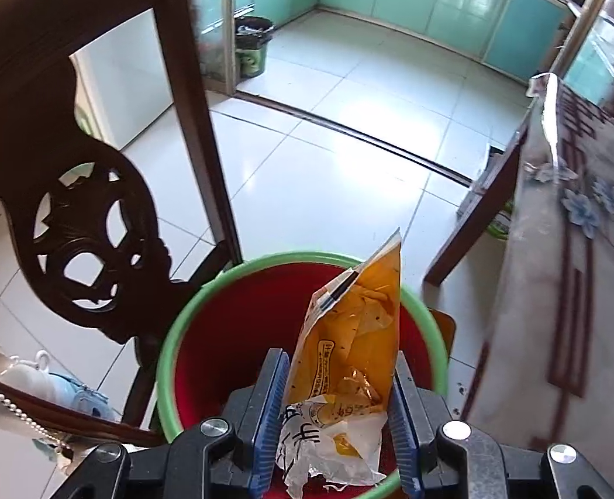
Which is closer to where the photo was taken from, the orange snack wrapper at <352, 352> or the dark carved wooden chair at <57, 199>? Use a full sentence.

From the camera's viewpoint, the closer of the orange snack wrapper at <352, 352> and the dark carved wooden chair at <57, 199> is the orange snack wrapper.

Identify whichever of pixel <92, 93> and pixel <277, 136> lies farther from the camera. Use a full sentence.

Of pixel <92, 93> and pixel <277, 136>, the more remote from the camera is pixel <277, 136>.

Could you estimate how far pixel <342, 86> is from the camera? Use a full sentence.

Along the camera's viewing axis, pixel <342, 86> is 66.9 inches out.

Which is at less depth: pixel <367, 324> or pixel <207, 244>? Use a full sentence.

Between pixel <207, 244> and pixel <367, 324>, the nearer to the camera turns out to be pixel <367, 324>.

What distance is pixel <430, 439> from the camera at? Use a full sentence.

By my estimate, pixel <430, 439> is 2.8 inches from the camera.

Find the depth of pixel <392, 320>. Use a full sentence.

The distance between the lens and pixel <392, 320> is 3.8 inches.

